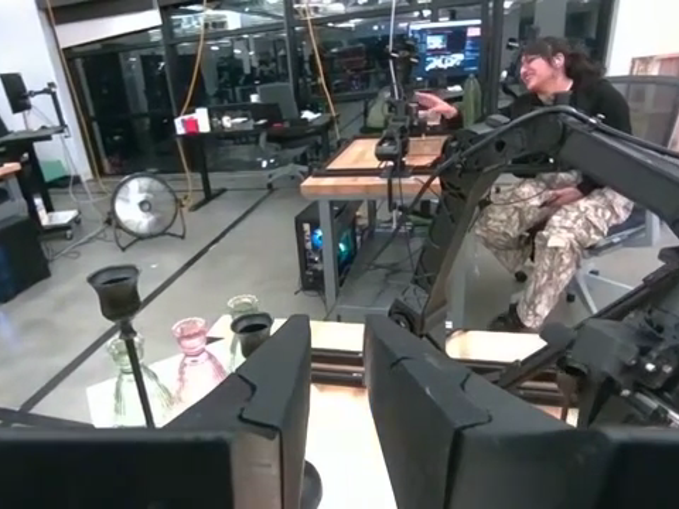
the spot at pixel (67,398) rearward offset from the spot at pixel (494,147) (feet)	4.9
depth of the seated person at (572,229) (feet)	6.2
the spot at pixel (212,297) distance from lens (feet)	9.4
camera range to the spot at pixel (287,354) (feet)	0.3
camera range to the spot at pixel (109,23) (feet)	14.6
